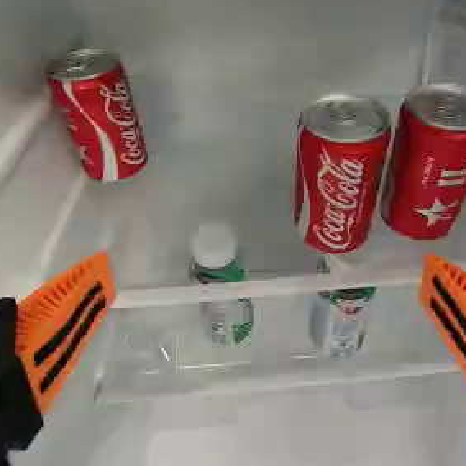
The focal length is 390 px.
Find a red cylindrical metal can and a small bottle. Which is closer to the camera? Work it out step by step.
Red cylindrical metal can: pixel (343, 130), depth ≈ 23.1 cm
Small bottle: pixel (215, 253), depth ≈ 34.0 cm
Depths: 23.1 < 34.0
Closer to the camera: red cylindrical metal can
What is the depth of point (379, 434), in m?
0.524
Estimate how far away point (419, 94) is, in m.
0.266
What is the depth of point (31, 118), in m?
0.289
